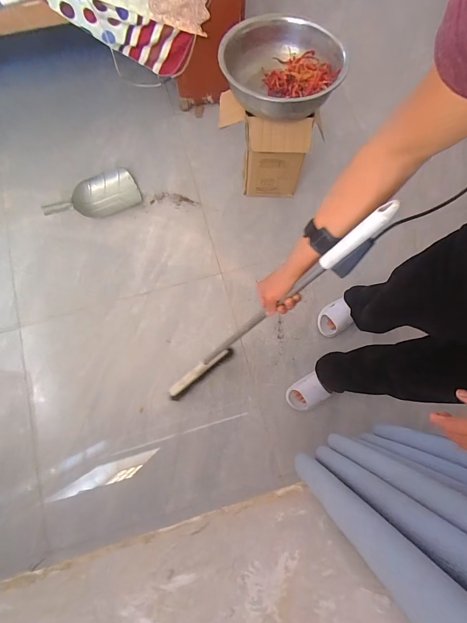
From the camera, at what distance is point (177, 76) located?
1.172 metres

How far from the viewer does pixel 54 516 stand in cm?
108.3

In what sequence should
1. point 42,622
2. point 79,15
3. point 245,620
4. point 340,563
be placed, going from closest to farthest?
point 245,620, point 340,563, point 42,622, point 79,15

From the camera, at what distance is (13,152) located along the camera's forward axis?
3.703 feet

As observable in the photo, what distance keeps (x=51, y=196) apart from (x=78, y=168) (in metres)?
0.187

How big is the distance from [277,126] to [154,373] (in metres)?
0.953

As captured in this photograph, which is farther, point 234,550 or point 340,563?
point 234,550

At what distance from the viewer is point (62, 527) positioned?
1023 millimetres

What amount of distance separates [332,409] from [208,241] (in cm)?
80.4

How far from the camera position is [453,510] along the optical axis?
0.407 m

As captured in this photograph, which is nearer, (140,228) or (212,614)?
(212,614)

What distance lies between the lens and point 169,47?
107.4 cm

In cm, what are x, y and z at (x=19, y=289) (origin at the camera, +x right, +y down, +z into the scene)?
(-82.7, -8.5, 113.4)

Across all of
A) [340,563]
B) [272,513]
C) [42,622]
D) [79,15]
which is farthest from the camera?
[79,15]

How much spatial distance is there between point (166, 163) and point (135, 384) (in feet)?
3.021

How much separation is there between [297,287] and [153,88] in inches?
46.46

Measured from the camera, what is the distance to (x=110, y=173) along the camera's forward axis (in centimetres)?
118.6

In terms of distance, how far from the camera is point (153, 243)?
119.3 cm

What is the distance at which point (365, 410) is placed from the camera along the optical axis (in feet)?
3.366

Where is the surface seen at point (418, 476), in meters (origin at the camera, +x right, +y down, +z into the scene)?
(0.319, 0.285, 0.505)

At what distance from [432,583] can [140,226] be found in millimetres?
1234

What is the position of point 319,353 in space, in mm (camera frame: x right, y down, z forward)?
(328, 159, 1116)
